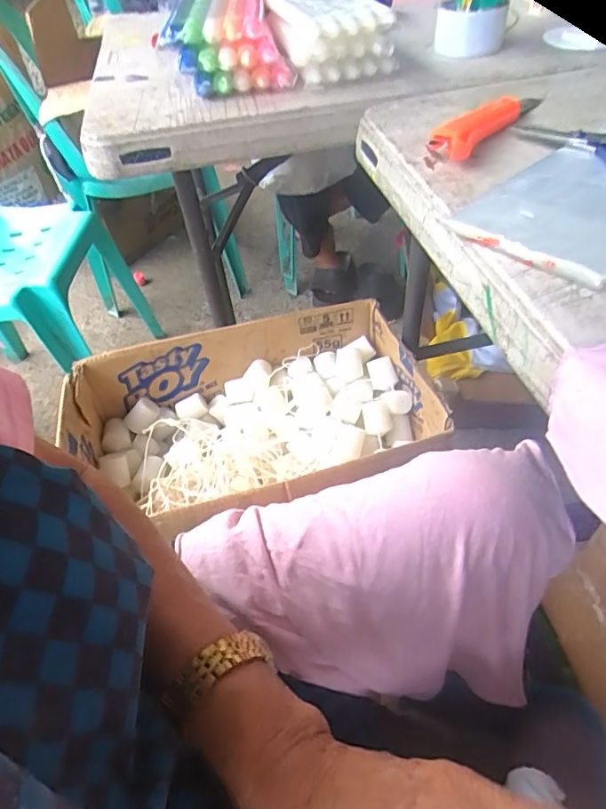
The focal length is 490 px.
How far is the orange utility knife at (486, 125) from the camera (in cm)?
43.5
